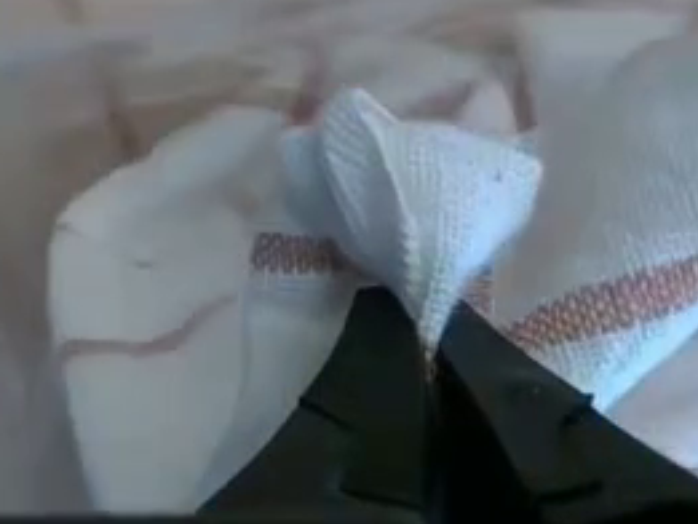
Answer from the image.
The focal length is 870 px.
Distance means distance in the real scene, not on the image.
As the crow flies, point (x=217, y=25) to point (x=89, y=86) is 4.3 cm.
As the crow flies, point (x=675, y=1) to point (x=28, y=1) is 20.6 cm.
The real-world distance between point (x=624, y=455) and point (x=44, y=84) is approximately 22.6 cm.
Point (x=217, y=25) lies at roughly 25.9 cm from the camera.
Point (x=624, y=455) sits 6.7 cm from the camera.
